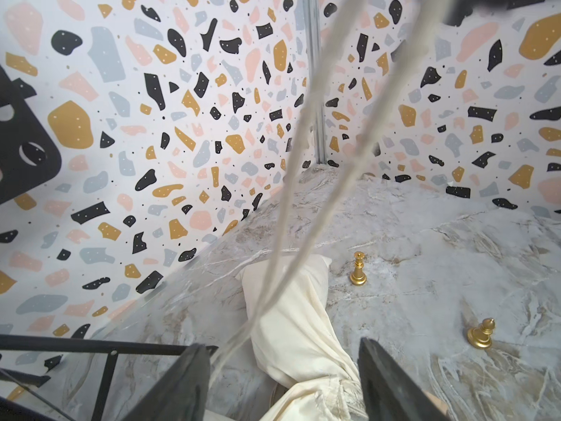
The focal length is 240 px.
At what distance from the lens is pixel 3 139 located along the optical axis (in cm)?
23.5

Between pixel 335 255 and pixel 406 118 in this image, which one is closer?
pixel 335 255

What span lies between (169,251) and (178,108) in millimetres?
304

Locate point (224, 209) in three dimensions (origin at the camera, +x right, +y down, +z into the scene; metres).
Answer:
(-0.155, -0.001, 0.660)

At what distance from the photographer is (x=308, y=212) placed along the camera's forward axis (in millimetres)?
640

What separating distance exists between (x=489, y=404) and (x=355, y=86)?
0.72m

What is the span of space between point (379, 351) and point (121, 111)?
20.61 inches

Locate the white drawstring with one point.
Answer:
(290, 174)

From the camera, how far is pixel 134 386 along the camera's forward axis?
0.38 meters

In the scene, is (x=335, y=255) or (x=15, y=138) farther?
(x=335, y=255)

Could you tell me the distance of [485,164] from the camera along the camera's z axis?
0.59 m

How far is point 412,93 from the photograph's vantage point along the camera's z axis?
0.62 m

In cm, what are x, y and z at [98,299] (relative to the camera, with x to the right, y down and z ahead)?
(-37.2, 17.1, 48.5)

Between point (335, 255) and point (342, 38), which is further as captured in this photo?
point (342, 38)

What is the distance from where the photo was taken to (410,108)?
2.101ft

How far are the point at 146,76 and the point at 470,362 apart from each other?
0.69m

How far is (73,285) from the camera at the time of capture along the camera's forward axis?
17.64 inches

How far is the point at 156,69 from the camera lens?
1.506 ft
